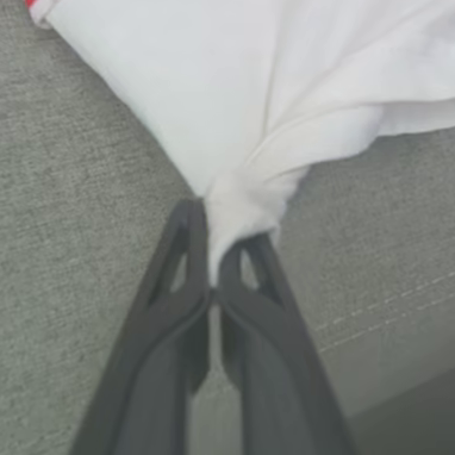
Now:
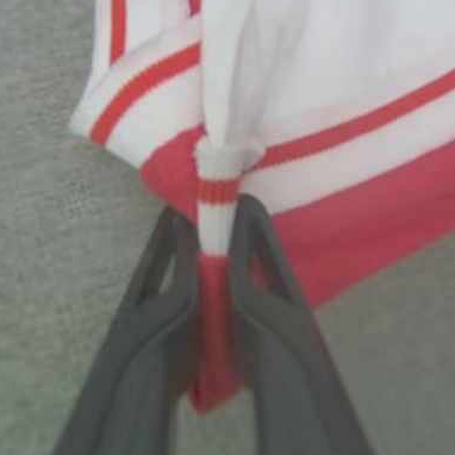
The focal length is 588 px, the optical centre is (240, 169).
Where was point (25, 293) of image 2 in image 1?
out of view
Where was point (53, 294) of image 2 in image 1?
out of view
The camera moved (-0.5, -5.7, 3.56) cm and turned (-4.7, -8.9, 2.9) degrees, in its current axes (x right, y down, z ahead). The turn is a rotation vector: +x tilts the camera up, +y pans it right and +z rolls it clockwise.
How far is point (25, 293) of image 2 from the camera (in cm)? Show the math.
Same point in image 1: out of view, so can't triangulate
Estimated depth ≈ 12.8 cm
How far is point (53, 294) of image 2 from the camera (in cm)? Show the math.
Same point in image 1: out of view, so can't triangulate
Estimated depth ≈ 12.9 cm
